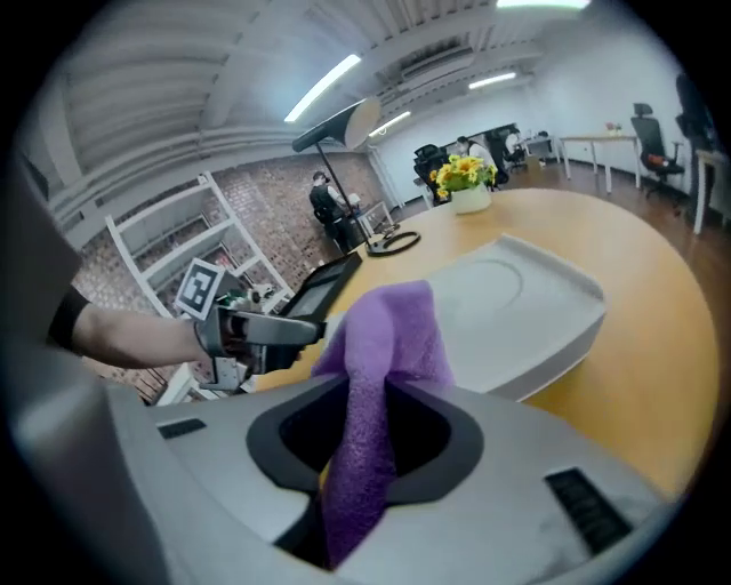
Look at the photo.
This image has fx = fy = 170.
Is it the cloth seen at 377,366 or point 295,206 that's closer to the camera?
The cloth seen at 377,366, I think.

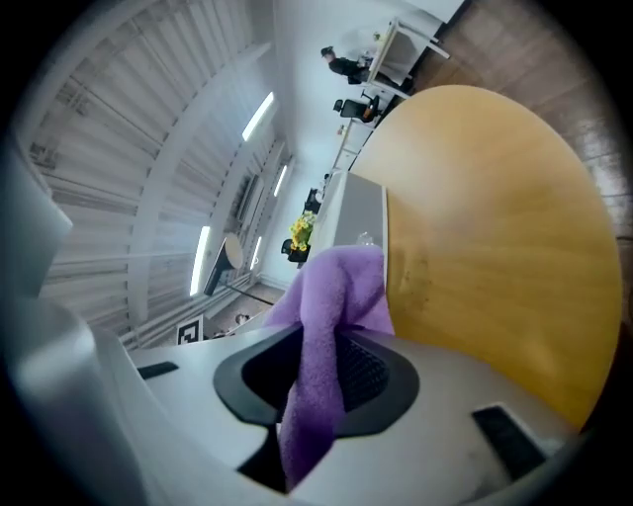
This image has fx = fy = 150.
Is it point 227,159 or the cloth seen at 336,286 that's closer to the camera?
The cloth seen at 336,286, I think.

